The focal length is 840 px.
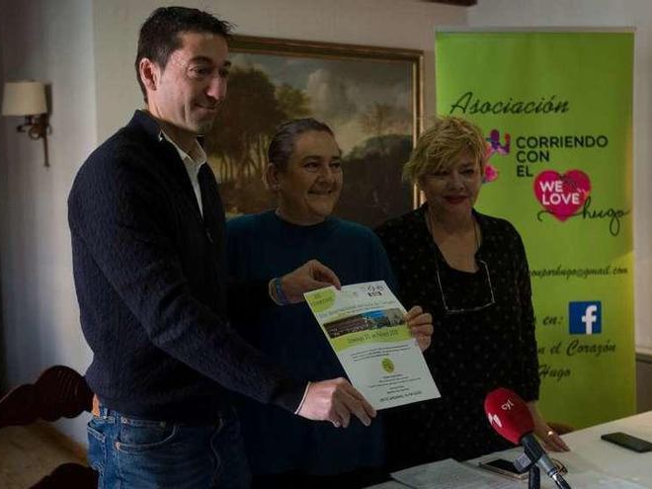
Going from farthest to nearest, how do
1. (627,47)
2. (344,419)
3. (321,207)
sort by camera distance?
(627,47) > (321,207) > (344,419)

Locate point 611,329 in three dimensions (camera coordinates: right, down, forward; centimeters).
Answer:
(113, 34, 335)

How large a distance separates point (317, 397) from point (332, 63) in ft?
11.2

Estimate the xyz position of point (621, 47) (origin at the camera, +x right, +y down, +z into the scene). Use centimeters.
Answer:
(117, -78, 334)

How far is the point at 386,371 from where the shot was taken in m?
1.56

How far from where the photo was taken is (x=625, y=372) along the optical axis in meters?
3.33

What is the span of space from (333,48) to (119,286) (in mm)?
3362

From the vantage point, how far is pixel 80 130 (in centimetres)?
392

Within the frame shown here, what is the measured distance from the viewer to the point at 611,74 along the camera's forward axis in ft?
11.0

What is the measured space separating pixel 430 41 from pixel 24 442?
3.21 metres

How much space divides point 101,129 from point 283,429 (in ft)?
7.26

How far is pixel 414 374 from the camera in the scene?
5.23 ft

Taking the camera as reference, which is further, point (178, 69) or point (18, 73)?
point (18, 73)

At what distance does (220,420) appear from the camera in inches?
57.2

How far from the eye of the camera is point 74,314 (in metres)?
4.18

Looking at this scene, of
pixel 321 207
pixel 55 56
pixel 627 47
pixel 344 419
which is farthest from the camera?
pixel 55 56

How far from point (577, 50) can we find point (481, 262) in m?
1.55

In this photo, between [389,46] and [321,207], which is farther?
[389,46]

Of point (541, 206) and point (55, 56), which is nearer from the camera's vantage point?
point (541, 206)

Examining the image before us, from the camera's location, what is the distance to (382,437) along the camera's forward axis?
203 cm

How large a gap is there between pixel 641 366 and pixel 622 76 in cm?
122

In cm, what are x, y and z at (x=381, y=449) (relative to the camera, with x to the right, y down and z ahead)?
(13, 49, 201)

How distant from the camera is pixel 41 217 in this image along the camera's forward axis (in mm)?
4615
